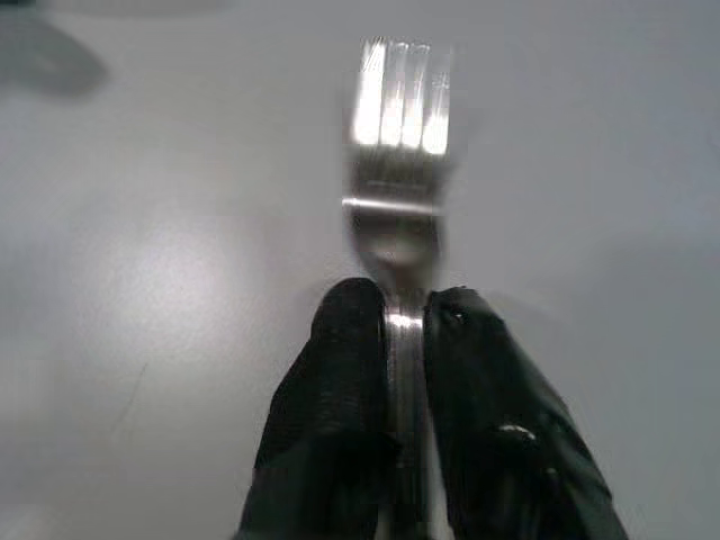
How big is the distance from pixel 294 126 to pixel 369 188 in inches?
1.11

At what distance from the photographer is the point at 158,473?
90 millimetres

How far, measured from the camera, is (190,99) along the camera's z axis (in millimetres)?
128

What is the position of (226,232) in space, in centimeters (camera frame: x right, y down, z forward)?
(-3.4, -1.0, 11.3)

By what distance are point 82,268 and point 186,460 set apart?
0.052m

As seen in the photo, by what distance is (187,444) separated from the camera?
0.093 meters

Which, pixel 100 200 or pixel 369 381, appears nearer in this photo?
pixel 369 381

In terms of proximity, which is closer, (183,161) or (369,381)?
(369,381)

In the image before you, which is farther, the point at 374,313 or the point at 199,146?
the point at 199,146

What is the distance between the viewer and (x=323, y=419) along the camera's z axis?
63mm

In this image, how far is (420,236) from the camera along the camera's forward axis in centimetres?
11.1

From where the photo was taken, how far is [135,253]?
0.109 metres

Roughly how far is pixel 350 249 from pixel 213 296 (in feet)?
0.113

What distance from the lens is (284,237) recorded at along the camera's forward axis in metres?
0.113

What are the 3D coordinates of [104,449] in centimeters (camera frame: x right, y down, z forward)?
(-5.3, 3.6, 9.2)

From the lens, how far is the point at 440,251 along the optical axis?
0.111 meters

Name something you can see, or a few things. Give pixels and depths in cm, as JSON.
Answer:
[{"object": "fork", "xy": [401, 146], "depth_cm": 11.7}]

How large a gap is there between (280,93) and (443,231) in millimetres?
61
